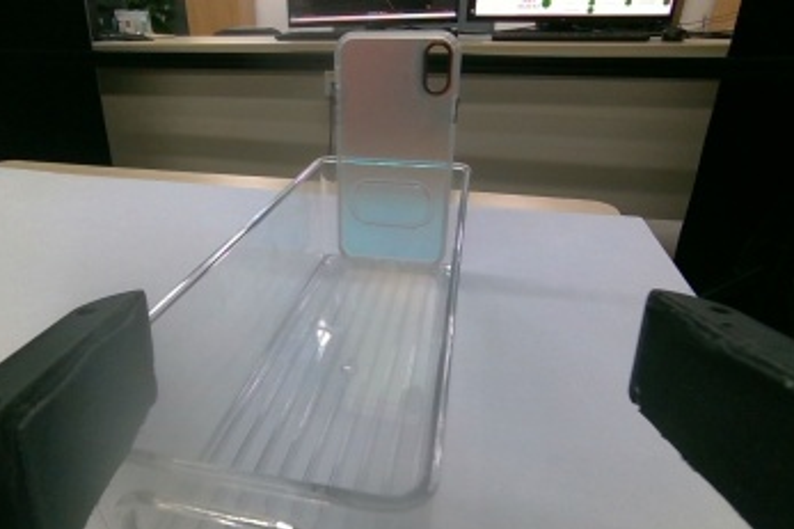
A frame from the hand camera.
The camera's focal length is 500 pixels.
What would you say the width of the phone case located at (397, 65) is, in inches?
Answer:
Around 2.8 inches
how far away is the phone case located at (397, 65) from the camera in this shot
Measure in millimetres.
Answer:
Around 291 millimetres
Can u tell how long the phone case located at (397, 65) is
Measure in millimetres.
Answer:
Around 141 millimetres
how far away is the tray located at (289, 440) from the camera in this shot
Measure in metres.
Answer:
Around 0.213 metres
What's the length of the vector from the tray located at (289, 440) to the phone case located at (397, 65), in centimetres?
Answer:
Around 21.6 centimetres
